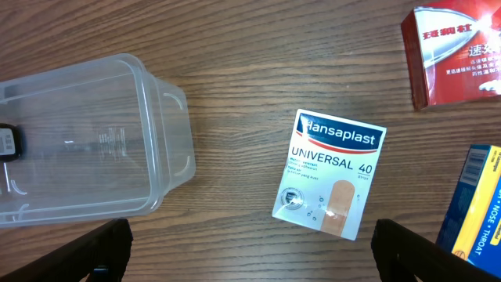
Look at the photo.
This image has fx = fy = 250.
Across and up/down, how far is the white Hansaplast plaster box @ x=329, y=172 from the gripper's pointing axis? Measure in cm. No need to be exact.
In the gripper's own frame, pointing the fingers straight at the white Hansaplast plaster box @ x=329, y=172 calls for a shift of 7 centimetres to the right and 5 centimetres down.
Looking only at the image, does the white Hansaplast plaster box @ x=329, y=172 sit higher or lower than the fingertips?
In the image, the white Hansaplast plaster box @ x=329, y=172 appears higher than the fingertips.
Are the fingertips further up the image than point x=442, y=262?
Yes.
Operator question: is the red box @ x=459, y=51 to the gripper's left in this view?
no
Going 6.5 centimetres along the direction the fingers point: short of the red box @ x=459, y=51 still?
yes
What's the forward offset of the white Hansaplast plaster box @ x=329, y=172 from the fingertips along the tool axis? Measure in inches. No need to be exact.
Roughly 5 inches ahead of the tips.
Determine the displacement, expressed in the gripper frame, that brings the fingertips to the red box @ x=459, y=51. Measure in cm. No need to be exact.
The hand-frame displacement from the fingertips to the red box @ x=459, y=51 is 18 centimetres to the right, 5 centimetres up and 15 centimetres forward.
